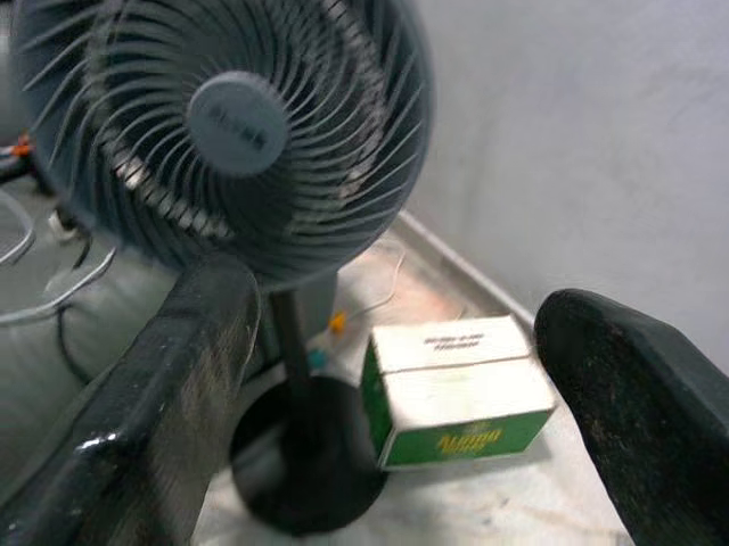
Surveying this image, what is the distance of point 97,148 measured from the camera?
27.3 centimetres

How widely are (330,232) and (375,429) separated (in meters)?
0.58

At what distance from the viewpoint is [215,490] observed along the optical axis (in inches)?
31.81

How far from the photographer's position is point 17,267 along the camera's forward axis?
0.55 meters

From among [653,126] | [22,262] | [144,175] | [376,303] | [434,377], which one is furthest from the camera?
[376,303]

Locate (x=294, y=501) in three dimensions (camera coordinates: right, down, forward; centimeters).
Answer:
(-12.9, 39.4, 78.9)

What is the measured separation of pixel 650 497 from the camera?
67mm

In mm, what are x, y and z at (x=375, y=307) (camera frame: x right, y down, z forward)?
(13, 79, 1039)

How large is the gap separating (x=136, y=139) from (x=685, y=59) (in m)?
0.63

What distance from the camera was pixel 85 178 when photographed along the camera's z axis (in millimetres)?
276

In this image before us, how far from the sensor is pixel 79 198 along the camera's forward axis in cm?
27.5

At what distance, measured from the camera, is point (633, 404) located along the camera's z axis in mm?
70

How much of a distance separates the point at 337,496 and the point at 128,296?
0.51m

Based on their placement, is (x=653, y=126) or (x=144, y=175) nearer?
(x=144, y=175)

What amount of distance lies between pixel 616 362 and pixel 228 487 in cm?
87.5

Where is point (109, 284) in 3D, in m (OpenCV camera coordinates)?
(-0.289, 0.014, 0.511)

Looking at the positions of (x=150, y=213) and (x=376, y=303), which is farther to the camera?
(x=376, y=303)

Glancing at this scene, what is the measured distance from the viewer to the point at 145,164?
28.2 cm

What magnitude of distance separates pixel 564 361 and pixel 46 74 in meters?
0.29

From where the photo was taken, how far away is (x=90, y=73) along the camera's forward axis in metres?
0.25

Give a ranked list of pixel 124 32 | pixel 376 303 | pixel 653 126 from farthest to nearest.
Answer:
pixel 376 303
pixel 653 126
pixel 124 32

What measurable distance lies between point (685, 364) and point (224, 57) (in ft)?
0.88

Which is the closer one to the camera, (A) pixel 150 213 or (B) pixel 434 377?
(A) pixel 150 213
